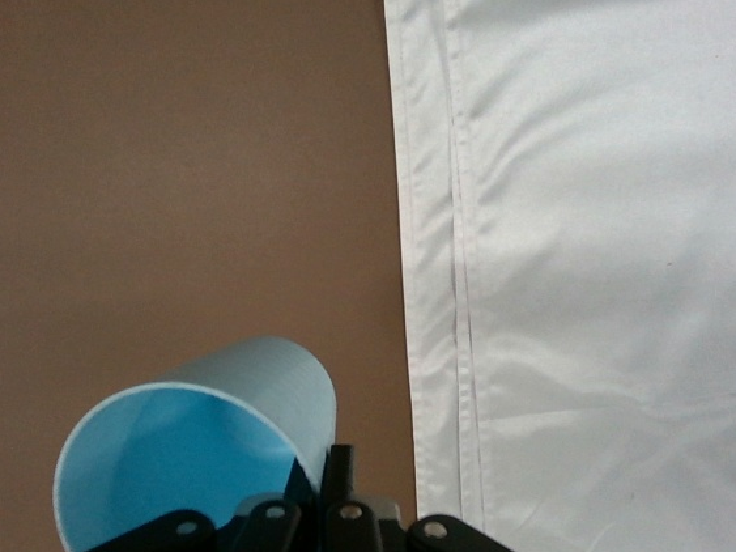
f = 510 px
Distance of the cup near (184,462) from the lens?
Roughly 185 millimeters
Distance of pixel (519,135) from the lens?
Roughly 401 millimeters
Distance of pixel (247,114) from the lens?
Roughly 415 millimeters
Distance of pixel (685,522) from the lens?
Roughly 454 millimeters
Distance of pixel (598,267) from the lens?
Roughly 417 millimeters
Distance of pixel (5,174) from the lens?
Roughly 439 millimeters
I'd like the distance from the camera to pixel (407,538).
Roughly 108 millimeters
So how far is pixel (505,208) from the cup near (184,462)?
Roughly 314 millimeters
